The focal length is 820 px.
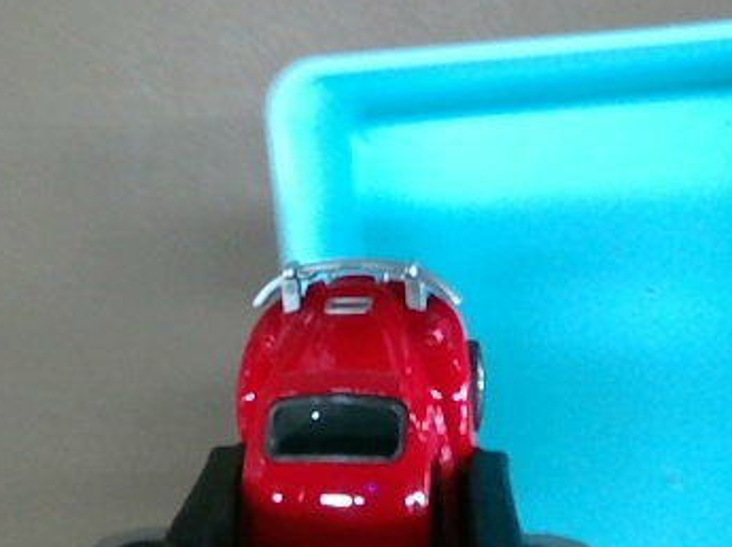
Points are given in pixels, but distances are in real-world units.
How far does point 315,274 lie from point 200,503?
0.157ft

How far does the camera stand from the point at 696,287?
0.302 meters

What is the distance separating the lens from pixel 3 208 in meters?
0.315

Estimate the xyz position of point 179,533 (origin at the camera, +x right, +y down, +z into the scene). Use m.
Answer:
(-0.029, 0.040, 0.133)

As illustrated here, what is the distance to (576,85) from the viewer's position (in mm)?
266

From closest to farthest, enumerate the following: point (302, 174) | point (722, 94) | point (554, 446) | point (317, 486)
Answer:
point (317, 486) → point (302, 174) → point (722, 94) → point (554, 446)

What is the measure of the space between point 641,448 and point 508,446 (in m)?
0.051

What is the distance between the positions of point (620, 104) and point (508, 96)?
4.7cm

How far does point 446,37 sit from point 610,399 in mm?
150

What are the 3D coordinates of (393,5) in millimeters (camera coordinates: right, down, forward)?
(10, -98, 293)

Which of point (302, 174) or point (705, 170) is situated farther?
point (705, 170)

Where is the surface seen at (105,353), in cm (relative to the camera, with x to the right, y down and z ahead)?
(-9.8, 2.9, 32.2)

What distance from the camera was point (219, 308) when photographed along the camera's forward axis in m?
0.316

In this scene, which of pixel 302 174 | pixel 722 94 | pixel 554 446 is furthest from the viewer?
pixel 554 446

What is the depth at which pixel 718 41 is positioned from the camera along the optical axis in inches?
8.10

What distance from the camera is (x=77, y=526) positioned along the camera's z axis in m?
0.333

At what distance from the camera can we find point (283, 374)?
147 mm

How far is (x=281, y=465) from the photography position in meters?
0.139

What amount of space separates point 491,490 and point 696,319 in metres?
0.194

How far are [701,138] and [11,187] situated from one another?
0.258 metres

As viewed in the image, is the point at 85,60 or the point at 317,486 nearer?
the point at 317,486

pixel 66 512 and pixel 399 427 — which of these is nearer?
pixel 399 427

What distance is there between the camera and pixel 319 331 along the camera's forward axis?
15.2cm
